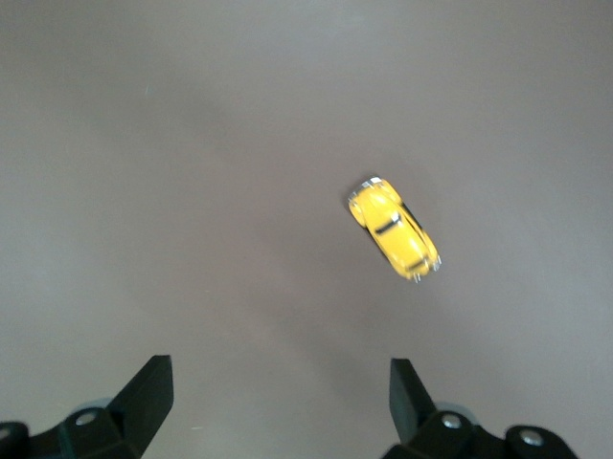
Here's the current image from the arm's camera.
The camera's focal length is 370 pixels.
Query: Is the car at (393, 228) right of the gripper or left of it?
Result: right
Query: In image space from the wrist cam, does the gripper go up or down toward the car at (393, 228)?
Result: up
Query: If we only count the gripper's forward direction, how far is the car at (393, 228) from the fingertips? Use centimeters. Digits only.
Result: 18.7
